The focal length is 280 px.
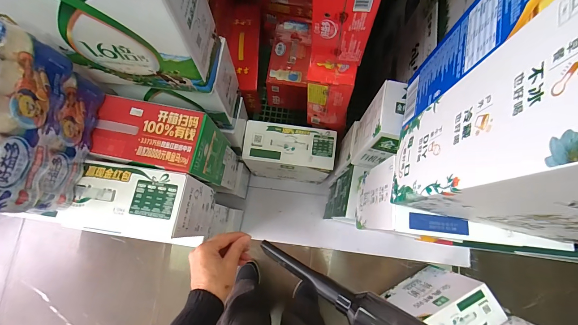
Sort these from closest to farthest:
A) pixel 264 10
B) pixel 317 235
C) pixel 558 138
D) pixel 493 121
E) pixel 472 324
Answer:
1. pixel 558 138
2. pixel 493 121
3. pixel 472 324
4. pixel 264 10
5. pixel 317 235

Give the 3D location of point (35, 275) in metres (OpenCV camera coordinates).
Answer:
(-0.962, 0.430, 1.066)

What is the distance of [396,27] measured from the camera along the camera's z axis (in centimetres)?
89.5

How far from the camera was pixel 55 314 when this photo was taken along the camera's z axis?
103.9 centimetres

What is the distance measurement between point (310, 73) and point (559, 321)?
1.567 metres

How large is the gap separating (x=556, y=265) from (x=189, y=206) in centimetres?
156.7

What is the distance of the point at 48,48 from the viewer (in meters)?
0.348

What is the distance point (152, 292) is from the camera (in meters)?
1.048

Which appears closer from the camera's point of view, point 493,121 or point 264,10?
point 493,121

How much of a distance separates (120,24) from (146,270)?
100.6cm

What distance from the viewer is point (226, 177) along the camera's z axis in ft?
2.527

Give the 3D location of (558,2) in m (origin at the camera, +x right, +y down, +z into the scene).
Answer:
(0.177, -0.106, 0.184)

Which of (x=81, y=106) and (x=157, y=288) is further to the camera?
(x=157, y=288)

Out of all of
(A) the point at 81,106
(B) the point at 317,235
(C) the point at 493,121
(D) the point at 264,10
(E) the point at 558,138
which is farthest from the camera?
(B) the point at 317,235

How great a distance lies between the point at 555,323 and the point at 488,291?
78.3cm

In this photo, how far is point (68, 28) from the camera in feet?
1.128

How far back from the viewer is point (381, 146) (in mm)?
539

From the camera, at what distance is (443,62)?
36.3cm

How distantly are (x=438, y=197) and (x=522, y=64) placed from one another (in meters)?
0.148

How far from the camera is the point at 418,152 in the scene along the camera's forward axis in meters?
0.358

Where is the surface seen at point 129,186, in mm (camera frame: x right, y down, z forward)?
(-258, 39, 454)

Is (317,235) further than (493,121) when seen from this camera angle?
Yes

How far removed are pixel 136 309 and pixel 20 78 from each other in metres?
1.003
